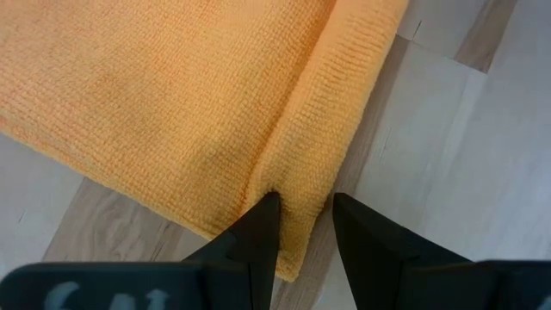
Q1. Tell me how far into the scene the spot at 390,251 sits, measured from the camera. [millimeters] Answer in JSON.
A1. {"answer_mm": 62}

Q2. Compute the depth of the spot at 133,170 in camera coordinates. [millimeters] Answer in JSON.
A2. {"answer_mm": 108}

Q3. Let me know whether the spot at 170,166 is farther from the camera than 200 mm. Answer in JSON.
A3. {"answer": false}

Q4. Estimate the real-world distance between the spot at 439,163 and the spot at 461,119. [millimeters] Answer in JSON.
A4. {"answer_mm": 20}

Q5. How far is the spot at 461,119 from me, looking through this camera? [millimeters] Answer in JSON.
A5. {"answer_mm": 108}

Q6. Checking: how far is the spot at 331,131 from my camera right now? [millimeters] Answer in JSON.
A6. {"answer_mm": 106}

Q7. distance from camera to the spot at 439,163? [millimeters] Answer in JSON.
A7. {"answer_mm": 108}

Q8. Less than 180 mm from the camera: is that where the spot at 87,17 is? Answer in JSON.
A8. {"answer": true}

